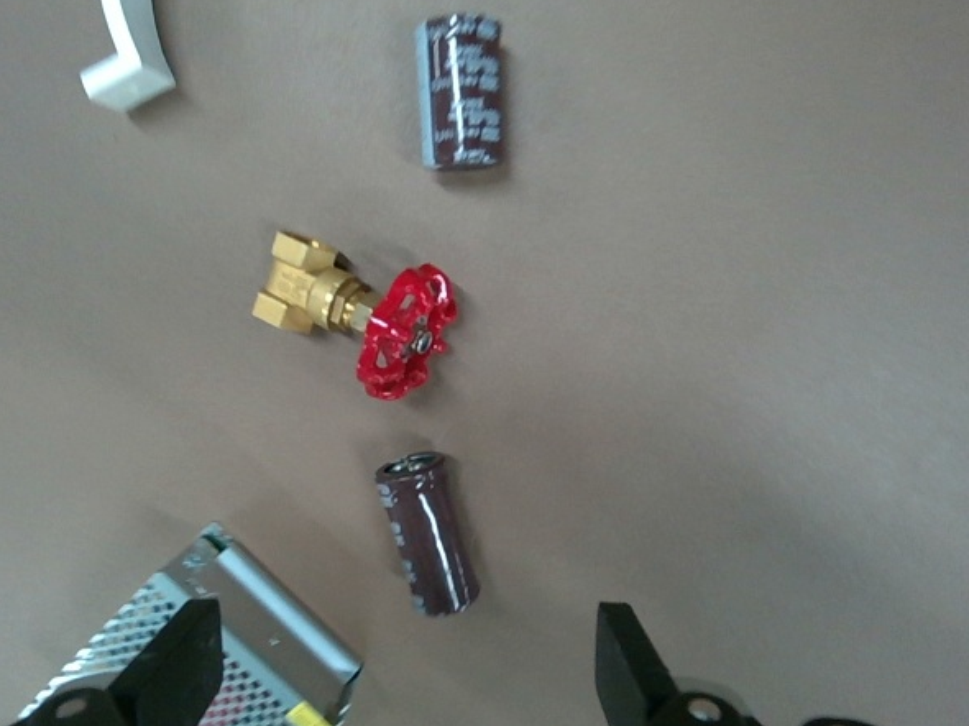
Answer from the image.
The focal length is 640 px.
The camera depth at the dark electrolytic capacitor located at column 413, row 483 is 24.9cm.
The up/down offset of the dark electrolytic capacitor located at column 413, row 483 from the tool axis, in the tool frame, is 2.1cm up.
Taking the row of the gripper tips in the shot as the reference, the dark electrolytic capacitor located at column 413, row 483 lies above it.
